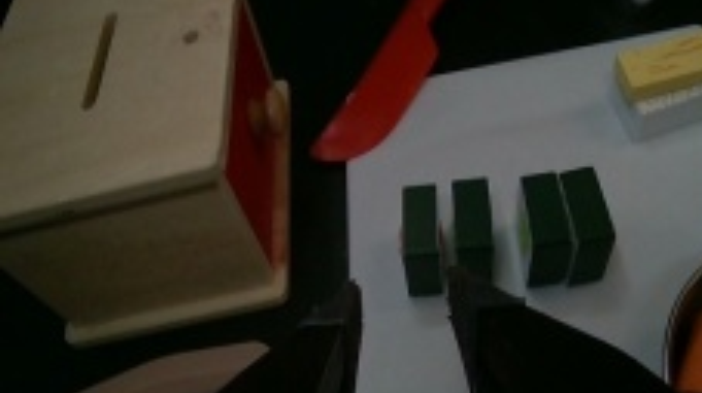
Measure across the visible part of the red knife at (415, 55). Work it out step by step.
Physical size ≈ 4.2 cm
Edge pixels: (387, 38), (432, 66)
Size in pixels = √((432 - 387)² + (66 - 38)²) = 53 px
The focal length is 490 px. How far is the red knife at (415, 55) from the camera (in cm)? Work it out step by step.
Depth = focal length · physical size / size in pixels = 490 · 4.2 / 53 = 38.8 cm
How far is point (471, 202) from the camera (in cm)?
27.2
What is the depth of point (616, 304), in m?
0.27
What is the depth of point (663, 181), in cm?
30.2
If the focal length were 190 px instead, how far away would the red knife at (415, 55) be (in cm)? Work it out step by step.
Depth = focal length · physical size / size in pixels = 190 · 4.2 / 53 = 15.1 cm
